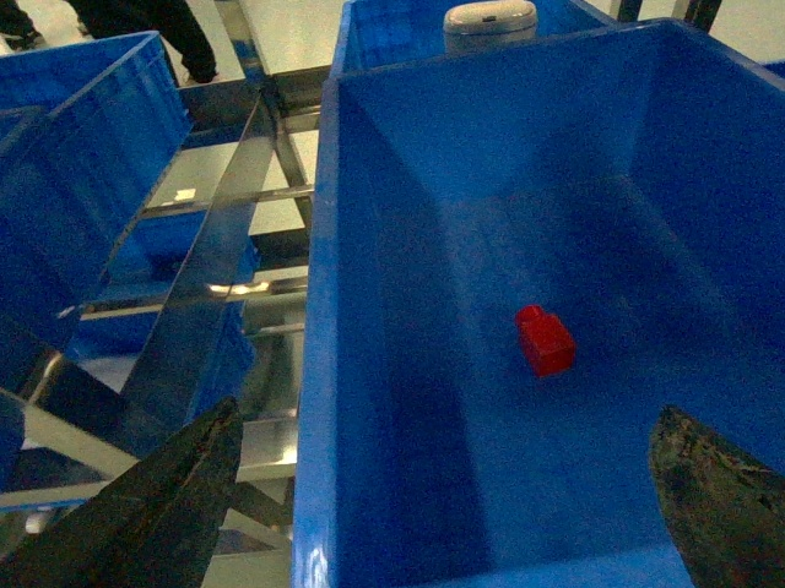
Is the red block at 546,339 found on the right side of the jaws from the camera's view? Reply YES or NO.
YES.
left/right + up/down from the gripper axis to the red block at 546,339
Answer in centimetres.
It's 10.6 centimetres to the right and 14.9 centimetres down.
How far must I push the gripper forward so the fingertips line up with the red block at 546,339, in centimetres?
That'd be 25.0 centimetres.
